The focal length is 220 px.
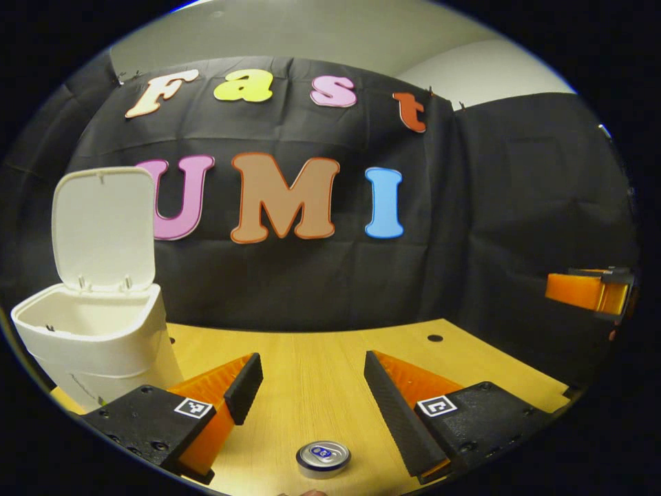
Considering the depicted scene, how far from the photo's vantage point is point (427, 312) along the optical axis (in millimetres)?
750

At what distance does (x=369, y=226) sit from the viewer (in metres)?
0.671

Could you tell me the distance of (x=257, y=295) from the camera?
24.37 inches

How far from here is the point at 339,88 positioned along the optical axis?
643mm

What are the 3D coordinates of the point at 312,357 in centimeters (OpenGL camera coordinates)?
(-3.8, -30.3, -47.0)

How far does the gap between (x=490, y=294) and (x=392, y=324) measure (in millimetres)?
393

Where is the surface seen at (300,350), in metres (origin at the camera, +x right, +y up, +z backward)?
(-0.073, -0.299, -0.500)

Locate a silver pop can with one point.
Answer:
[323, 458]

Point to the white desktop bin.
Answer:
(93,341)

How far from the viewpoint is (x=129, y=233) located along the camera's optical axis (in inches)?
8.06

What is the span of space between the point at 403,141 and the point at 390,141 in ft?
0.186

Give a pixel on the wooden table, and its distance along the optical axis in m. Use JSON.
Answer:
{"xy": [313, 369], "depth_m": 0.418}

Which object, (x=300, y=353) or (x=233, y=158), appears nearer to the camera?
(x=300, y=353)

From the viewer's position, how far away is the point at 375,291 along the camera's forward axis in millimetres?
697

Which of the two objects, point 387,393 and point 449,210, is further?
point 449,210

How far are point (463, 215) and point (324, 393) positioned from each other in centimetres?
81.3

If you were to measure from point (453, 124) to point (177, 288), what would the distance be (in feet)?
4.370

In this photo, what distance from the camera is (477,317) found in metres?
0.649

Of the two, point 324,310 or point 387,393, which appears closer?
point 387,393

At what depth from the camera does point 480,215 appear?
0.700 metres
